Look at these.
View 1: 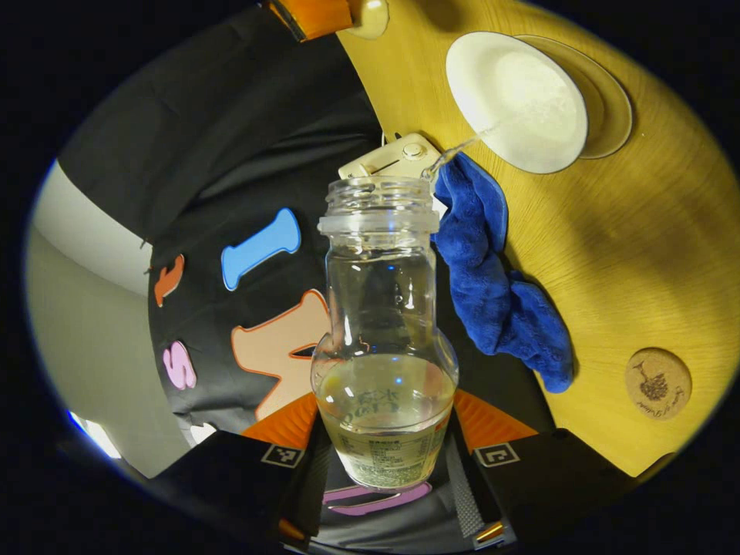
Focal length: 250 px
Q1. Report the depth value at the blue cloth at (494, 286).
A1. 24.9 centimeters.

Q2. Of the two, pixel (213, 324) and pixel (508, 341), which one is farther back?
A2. Pixel (213, 324).

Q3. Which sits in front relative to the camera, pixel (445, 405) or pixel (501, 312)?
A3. Pixel (445, 405).

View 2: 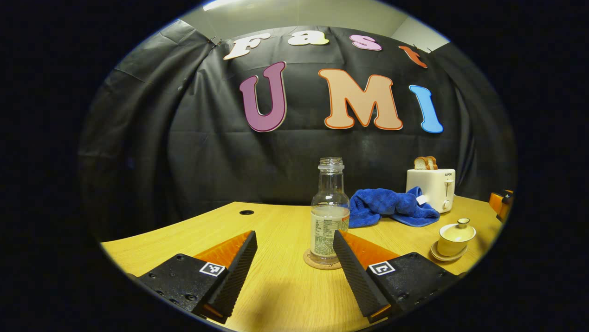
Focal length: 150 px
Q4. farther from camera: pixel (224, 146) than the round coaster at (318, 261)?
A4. Yep.

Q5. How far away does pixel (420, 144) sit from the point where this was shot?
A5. 45.8 centimeters.

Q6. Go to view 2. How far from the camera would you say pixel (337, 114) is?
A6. 50.5 centimeters.

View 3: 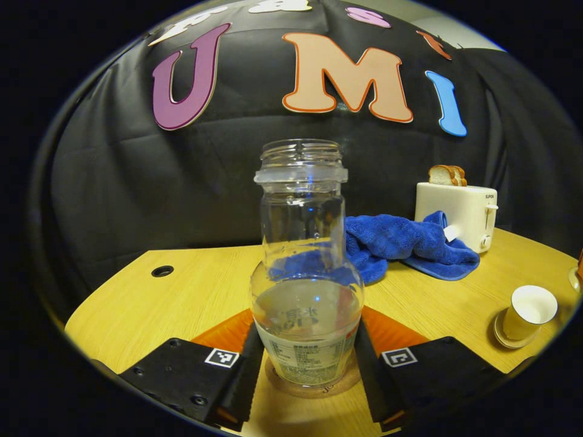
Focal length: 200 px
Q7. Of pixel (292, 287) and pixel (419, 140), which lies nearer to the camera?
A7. Pixel (292, 287).

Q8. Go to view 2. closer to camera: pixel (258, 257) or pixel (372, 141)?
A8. Pixel (258, 257).

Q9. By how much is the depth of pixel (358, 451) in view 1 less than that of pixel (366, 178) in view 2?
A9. 43.1 centimeters.

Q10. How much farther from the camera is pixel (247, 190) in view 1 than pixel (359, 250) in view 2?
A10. 57.2 centimeters.

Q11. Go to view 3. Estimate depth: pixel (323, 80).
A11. 32.4 centimeters.

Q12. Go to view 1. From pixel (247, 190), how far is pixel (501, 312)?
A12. 77.3 centimeters.

